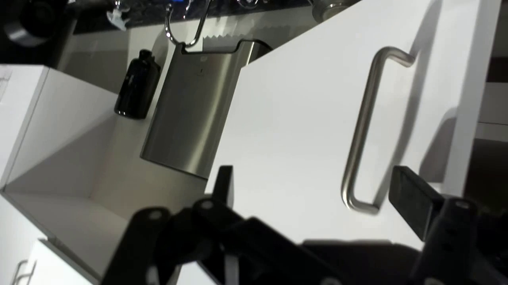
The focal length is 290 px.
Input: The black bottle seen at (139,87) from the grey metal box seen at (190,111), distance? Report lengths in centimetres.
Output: My estimate is 52.6 cm.
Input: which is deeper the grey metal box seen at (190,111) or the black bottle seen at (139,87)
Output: The black bottle is the farther one.
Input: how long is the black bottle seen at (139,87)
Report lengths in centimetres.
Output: It's about 30.5 cm long.
